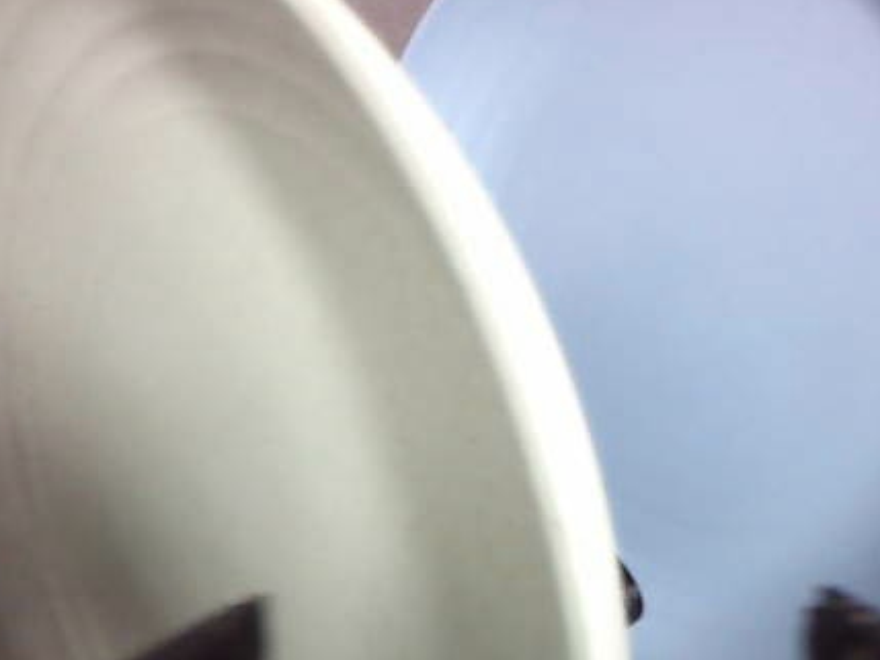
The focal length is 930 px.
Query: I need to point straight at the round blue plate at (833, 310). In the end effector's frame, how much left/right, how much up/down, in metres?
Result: right: 0.067, then up: 0.024
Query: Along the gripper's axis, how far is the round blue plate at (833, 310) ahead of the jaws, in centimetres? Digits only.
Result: 9.5
